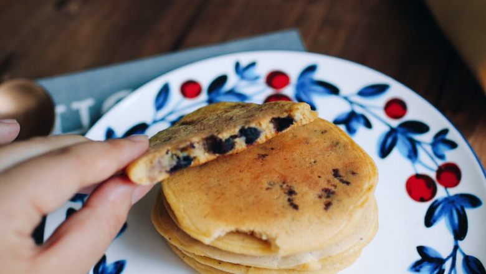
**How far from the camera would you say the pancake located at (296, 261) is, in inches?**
11.4 inches.

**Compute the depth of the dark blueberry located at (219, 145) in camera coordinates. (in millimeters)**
292 millimeters.

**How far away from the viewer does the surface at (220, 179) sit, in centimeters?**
30.4 centimeters.

